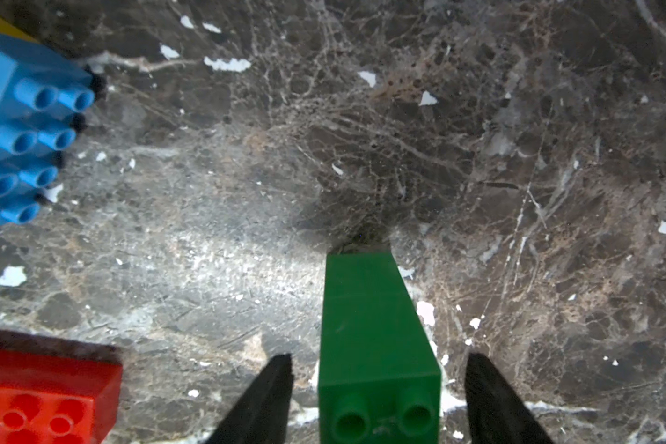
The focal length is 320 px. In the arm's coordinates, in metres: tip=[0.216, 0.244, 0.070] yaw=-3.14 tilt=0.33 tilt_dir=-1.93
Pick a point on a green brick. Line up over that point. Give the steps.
Green brick: at (379, 370)
Where the gripper would land: (378, 368)
Offset right in the picture ≈ -0.002 m
Offset up in the picture ≈ 0.010 m
Picture right, in the arm's axes = (cos(yaw), sin(yaw)) = (cos(-3.14), sin(-3.14)) = (-1.000, -0.002)
Picture up, in the arm's axes = (-sin(yaw), cos(yaw)) = (0.002, -1.000)
Move = offset right × picture right + offset up × picture up = -0.002 × (-1.000, -0.002) + 0.010 × (0.002, -1.000) = (0.002, -0.010) m
New position = tip + move = (0.216, 0.244) + (0.002, -0.010) = (0.218, 0.234) m
Length of the move = √(0.002² + (-0.010)²) = 0.010 m
Already lined up (within 0.02 m)? 0.010 < 0.02, so yes
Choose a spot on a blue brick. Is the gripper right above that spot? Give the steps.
Blue brick: at (11, 93)
Where the gripper would land: (378, 368)
Offset right in the picture ≈ -0.112 m
Offset up in the picture ≈ 0.076 m
Picture right, in the arm's axes = (cos(yaw), sin(yaw)) = (cos(-3.14), sin(-3.14)) = (-1.000, -0.002)
Picture up, in the arm's axes = (-sin(yaw), cos(yaw)) = (0.002, -1.000)
Move = offset right × picture right + offset up × picture up = -0.112 × (-1.000, -0.002) + 0.076 × (0.002, -1.000) = (0.112, -0.076) m
New position = tip + move = (0.216, 0.244) + (0.112, -0.076) = (0.328, 0.168) m
Length of the move = √(0.112² + (-0.076)²) = 0.135 m
Lined up (within 0.02 m)? 0.135 ≥ 0.02, so no
